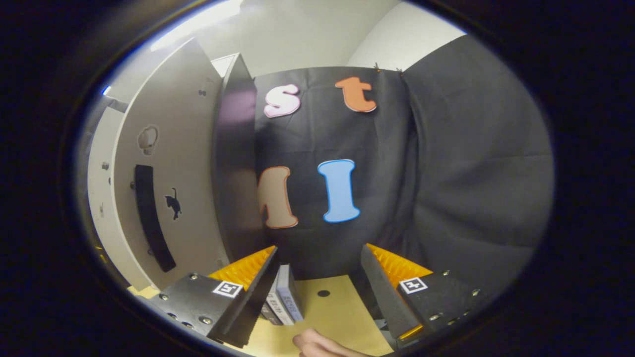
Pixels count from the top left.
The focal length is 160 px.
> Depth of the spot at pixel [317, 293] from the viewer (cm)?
~55.8 cm.
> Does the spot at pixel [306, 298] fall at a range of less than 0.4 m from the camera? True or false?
False.
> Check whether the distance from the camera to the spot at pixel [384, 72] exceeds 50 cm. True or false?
True.
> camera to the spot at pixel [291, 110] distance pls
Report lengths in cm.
~71.7 cm.
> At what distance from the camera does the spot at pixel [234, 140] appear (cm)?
~41.5 cm.
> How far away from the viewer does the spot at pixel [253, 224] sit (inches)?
~20.6 in.
